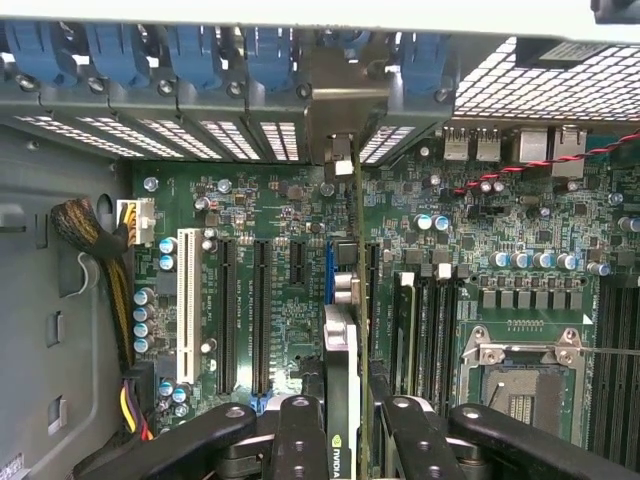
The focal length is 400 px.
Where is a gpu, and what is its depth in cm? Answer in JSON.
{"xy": [342, 380], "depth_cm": 13.5}
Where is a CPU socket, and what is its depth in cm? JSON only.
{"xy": [520, 371], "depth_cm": 23.3}
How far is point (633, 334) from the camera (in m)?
0.23
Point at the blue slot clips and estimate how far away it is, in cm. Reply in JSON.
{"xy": [191, 51], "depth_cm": 10.1}
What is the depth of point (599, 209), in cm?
23.1
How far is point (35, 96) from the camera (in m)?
0.11
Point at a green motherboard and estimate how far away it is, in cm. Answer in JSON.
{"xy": [251, 200], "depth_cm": 22.6}
